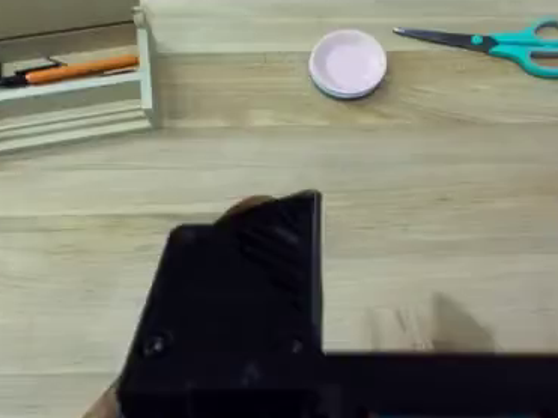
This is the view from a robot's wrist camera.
**What's the pink plate's width?
[1] 5in [2] 3in**
[2]

**How far is the pink plate from where the picture was taken?
[1] 12in [2] 23in [3] 46in**
[2]

